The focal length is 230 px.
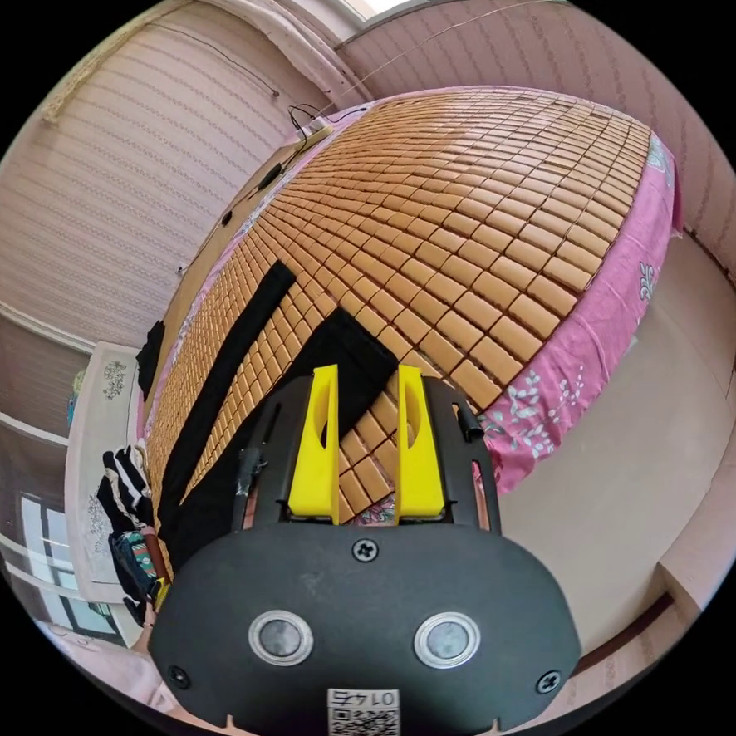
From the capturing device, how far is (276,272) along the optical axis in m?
0.415

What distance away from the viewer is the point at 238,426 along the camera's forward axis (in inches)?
13.77

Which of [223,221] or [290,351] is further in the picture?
[223,221]

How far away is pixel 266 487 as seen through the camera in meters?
0.062

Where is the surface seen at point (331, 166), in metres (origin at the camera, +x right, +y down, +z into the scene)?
(-0.095, -0.528, 0.476)

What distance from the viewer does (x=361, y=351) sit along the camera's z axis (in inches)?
9.80

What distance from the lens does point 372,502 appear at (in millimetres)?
203

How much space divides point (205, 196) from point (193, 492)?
1865mm

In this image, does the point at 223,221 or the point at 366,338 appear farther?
the point at 223,221

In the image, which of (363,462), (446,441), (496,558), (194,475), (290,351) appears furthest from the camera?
(194,475)

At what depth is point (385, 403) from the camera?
0.731 ft

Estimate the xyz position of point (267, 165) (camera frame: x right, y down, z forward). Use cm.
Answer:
(-60.4, -121.7, 101.7)

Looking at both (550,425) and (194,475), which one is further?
(194,475)

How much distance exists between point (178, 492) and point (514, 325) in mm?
817

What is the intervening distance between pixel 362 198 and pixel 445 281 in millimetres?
252

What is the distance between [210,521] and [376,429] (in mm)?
418

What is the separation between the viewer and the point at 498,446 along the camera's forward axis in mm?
167

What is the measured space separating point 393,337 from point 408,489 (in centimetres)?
18.6

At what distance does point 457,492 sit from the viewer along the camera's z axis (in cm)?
6.2

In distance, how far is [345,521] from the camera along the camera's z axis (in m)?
0.210

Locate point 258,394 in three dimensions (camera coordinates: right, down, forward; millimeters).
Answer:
(-171, 42, 343)

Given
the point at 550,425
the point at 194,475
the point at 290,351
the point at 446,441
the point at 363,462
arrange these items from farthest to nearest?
the point at 194,475 → the point at 290,351 → the point at 363,462 → the point at 550,425 → the point at 446,441

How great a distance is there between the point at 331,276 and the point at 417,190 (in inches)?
7.03
